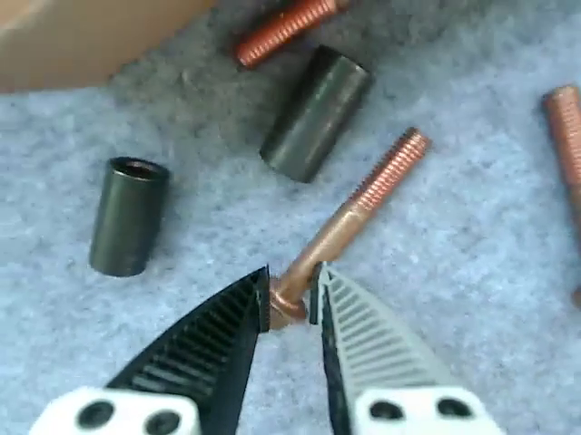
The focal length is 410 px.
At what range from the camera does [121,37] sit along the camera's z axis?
3.48 inches

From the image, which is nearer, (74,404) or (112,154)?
(74,404)

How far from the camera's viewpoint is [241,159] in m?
0.12

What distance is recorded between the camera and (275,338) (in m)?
0.14

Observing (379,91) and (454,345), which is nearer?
(379,91)

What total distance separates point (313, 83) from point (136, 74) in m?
0.05

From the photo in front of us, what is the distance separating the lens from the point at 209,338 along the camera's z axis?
9.5 centimetres

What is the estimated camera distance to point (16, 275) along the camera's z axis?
0.14 metres

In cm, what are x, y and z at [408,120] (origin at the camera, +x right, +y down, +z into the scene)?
(3.4, -2.8, 11.8)

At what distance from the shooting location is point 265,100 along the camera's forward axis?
119mm

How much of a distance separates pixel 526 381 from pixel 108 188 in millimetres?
151

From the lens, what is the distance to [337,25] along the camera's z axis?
0.11m

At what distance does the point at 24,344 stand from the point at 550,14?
198 millimetres

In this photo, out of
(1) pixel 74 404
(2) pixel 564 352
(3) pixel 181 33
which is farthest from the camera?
(2) pixel 564 352

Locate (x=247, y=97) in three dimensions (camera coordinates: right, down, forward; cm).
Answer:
(-1.2, -3.5, 11.9)

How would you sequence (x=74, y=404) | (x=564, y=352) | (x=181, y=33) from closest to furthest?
(x=74, y=404) < (x=181, y=33) < (x=564, y=352)

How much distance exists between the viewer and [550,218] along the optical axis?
4.88 inches

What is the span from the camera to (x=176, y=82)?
0.12m

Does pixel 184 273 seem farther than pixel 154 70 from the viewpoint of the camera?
Yes

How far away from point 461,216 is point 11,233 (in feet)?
0.48

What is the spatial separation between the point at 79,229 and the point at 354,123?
95 mm

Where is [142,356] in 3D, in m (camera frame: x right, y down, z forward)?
(-0.032, 0.030, 0.088)

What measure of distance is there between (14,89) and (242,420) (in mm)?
133
